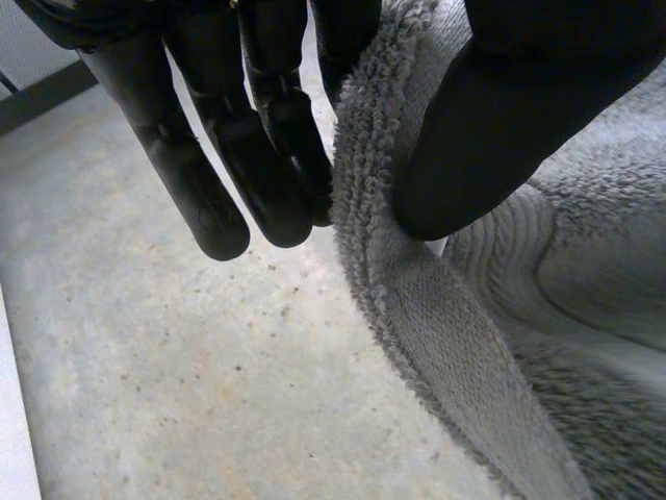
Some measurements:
### Out of the surface at <182, 371> and the surface at <9, 275>, which one is the farther away?
the surface at <9, 275>

### Depth reading at the surface at <187, 309> (centimetres)?
roughly 67.3 centimeters

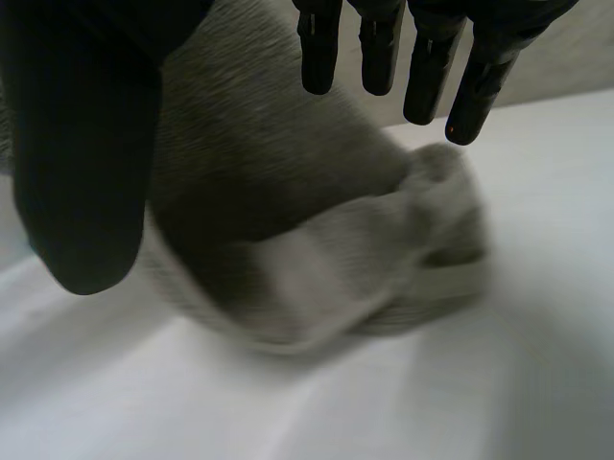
### Out of the surface at <92, 374> and the surface at <587, 440>, which one is the farther away?
the surface at <92, 374>

### Depth reading at the surface at <256, 432> (centimetres)?
roughly 18.6 centimeters

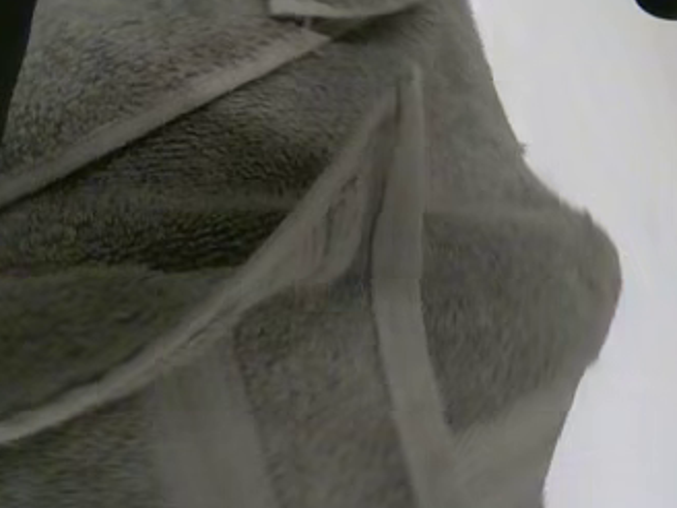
### Out of the surface at <665, 283> and the surface at <675, 137>, which one is the farther away?
the surface at <675, 137>

### Depth reading at the surface at <85, 364> (centimetres)?
roughly 22.0 centimeters

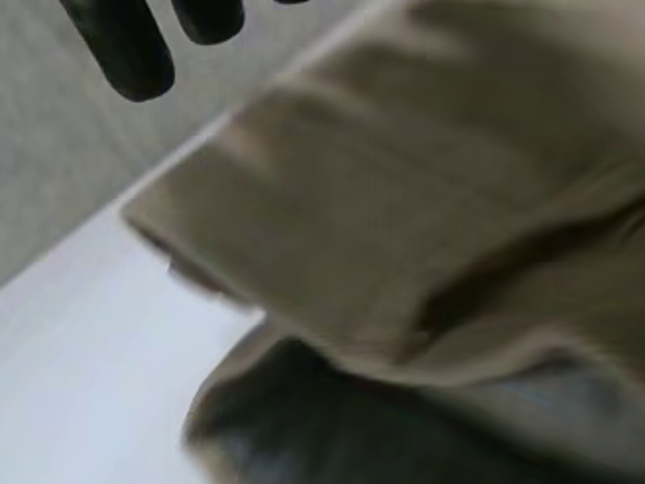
### Out of the surface at <111, 205> and the surface at <132, 303>, which one is the farther away?
the surface at <111, 205>

### Depth reading at the surface at <140, 390> (centimetres)?
roughly 30.3 centimeters

